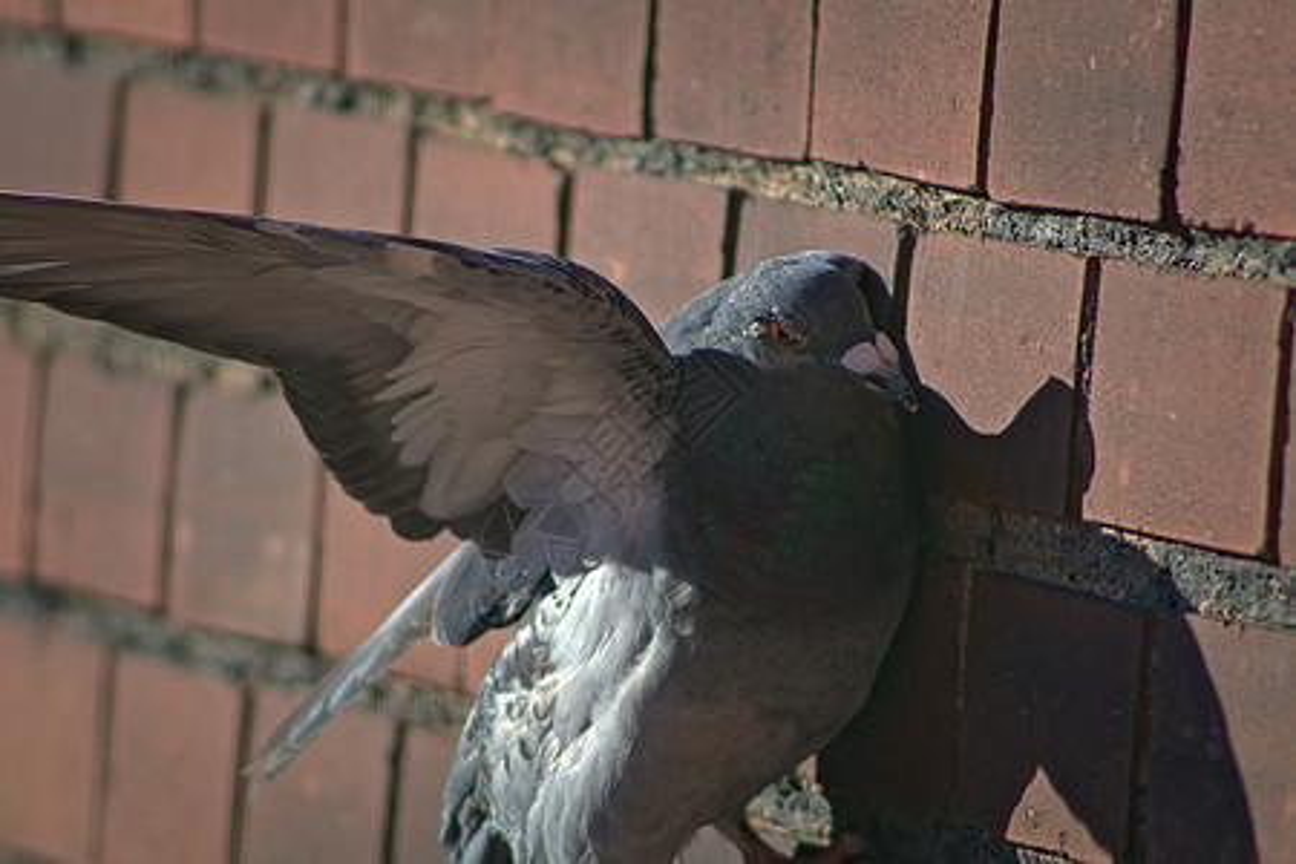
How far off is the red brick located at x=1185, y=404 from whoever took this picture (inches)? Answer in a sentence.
The red brick located at x=1185, y=404 sits 30.3in from the camera.

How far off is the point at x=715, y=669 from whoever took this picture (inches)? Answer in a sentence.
The point at x=715, y=669 sits 32.6in from the camera.

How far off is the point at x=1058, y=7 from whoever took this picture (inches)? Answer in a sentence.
The point at x=1058, y=7 sits 31.1in from the camera.

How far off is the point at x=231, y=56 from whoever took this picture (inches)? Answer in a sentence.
The point at x=231, y=56 sits 40.4in from the camera.

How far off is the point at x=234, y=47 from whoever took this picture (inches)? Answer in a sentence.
The point at x=234, y=47 sits 40.3in from the camera.

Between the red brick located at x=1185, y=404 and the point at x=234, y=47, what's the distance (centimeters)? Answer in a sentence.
The distance from the red brick located at x=1185, y=404 to the point at x=234, y=47 is 39.0cm.

